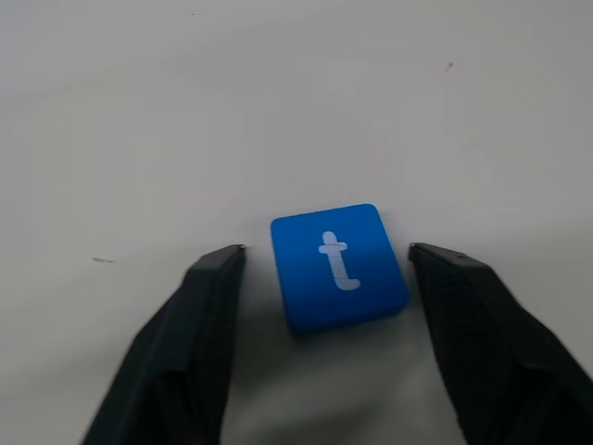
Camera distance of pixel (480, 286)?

71mm, roughly.

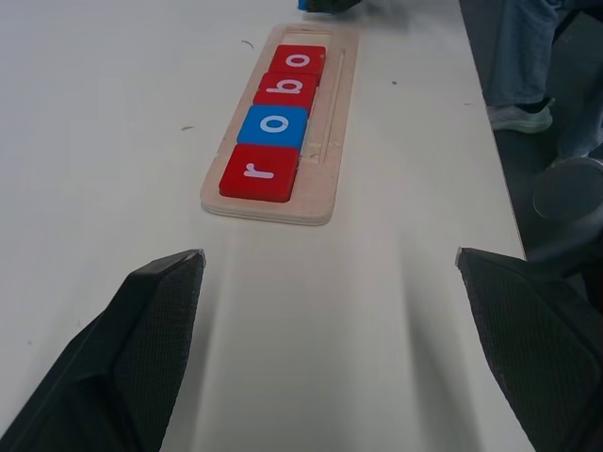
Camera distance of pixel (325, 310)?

149mm, roughly.

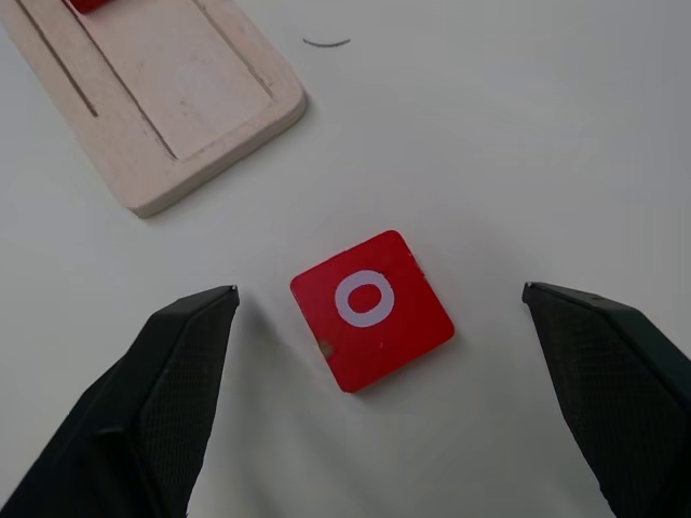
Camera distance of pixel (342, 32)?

140mm, roughly.

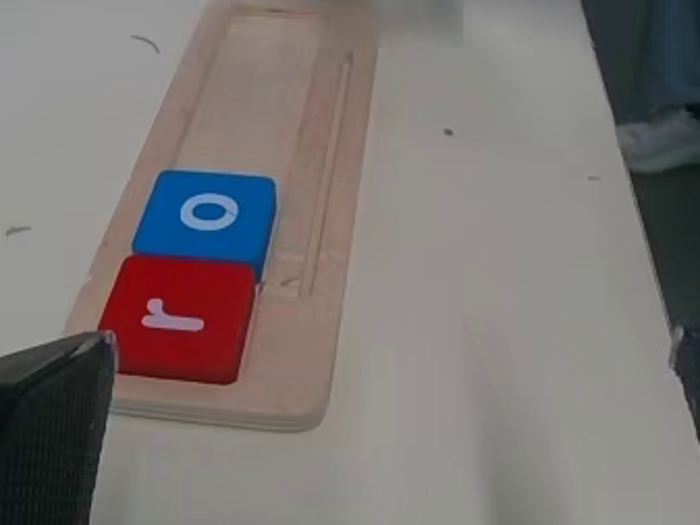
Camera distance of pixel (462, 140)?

255mm, roughly.

